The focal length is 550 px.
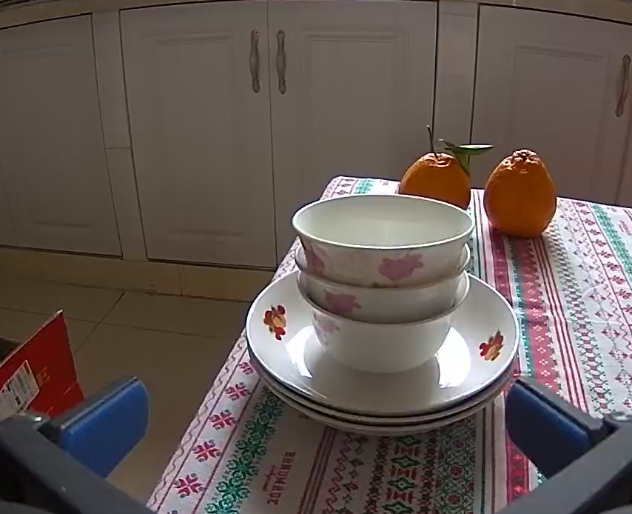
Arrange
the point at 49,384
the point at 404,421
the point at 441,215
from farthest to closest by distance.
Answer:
the point at 49,384 > the point at 441,215 > the point at 404,421

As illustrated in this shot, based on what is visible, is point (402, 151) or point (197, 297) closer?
point (402, 151)

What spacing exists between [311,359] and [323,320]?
4.6cm

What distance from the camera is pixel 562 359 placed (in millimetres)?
390

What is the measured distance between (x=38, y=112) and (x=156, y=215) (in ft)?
1.464

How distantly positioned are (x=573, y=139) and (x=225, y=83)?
0.813 meters

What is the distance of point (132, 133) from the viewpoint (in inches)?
52.08

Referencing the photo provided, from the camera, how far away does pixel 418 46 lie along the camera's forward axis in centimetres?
111.4

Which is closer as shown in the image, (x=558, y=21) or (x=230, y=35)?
(x=558, y=21)

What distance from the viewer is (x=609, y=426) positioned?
0.312ft

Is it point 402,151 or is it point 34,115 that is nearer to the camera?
point 402,151

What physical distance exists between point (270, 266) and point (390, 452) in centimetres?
113.3

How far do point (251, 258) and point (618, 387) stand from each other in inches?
45.12

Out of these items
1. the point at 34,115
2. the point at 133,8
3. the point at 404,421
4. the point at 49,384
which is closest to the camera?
the point at 404,421

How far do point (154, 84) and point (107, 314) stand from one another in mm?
634

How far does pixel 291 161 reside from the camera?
1.291m

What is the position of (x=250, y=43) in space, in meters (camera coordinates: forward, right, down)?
(1.171, -0.149, -0.479)

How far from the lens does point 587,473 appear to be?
75 millimetres

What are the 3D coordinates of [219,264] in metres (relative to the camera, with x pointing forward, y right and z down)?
(1.459, -0.258, 0.021)

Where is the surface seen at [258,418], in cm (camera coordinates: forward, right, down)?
(34.4, -3.7, 10.4)

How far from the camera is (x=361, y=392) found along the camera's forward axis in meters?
0.336

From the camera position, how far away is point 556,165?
3.856 feet

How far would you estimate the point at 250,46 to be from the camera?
1173mm
